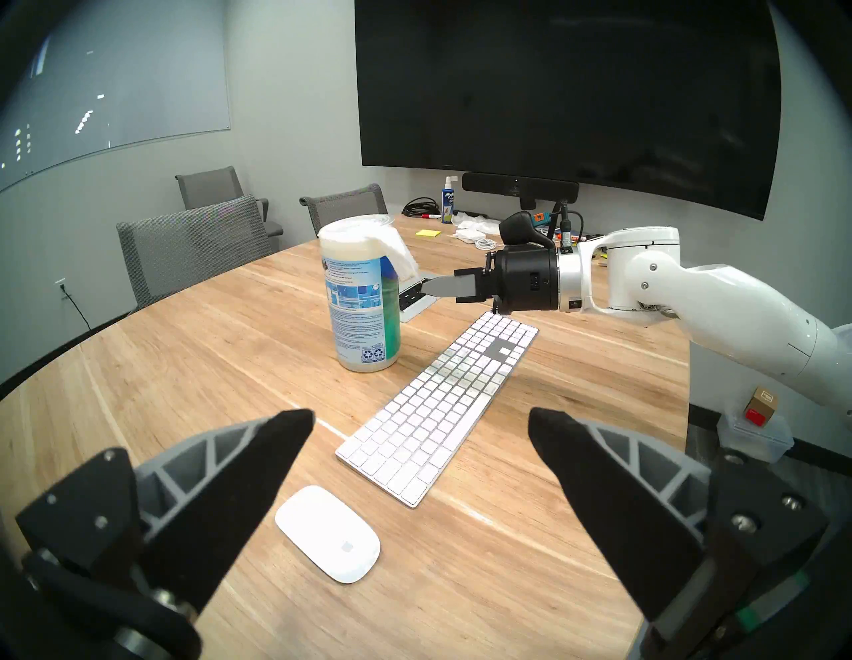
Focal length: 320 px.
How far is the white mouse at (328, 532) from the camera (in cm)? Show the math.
True size ~ 5.7 cm
Opposite edges: (307, 556), (351, 509)
Apparent size = sqrt((351 - 307)**2 + (556 - 509)**2) = 64 px
Depth = focal length * true size / apparent size = 320 * 5.7 / 64 = 28.5 cm
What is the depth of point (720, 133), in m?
0.79
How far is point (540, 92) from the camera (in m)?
1.04
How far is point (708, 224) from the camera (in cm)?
100.8
